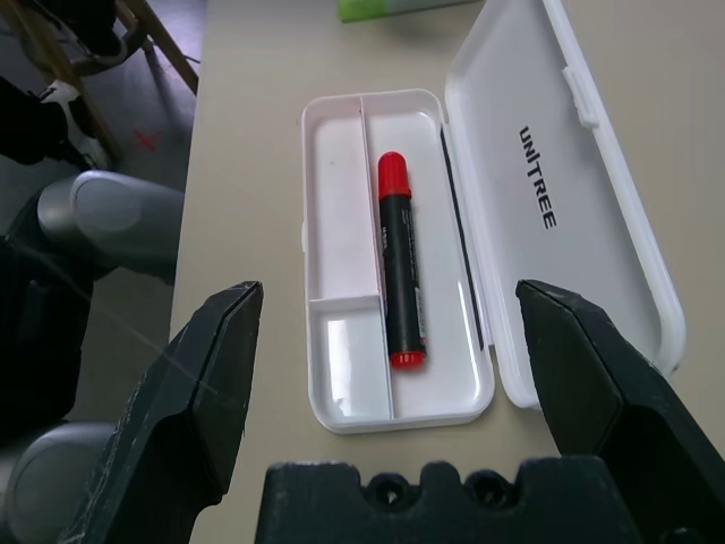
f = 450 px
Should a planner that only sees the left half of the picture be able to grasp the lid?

No.

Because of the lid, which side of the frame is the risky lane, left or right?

Right.

